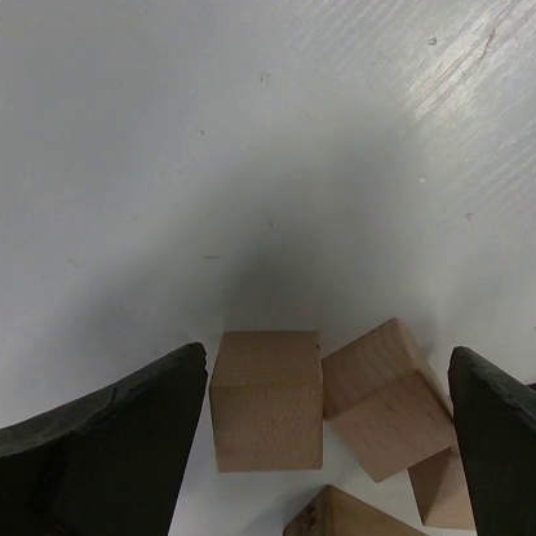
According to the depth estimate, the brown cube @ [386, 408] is 5 inches from the camera.
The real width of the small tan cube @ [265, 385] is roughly 1 inch.
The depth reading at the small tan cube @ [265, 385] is 5 inches.
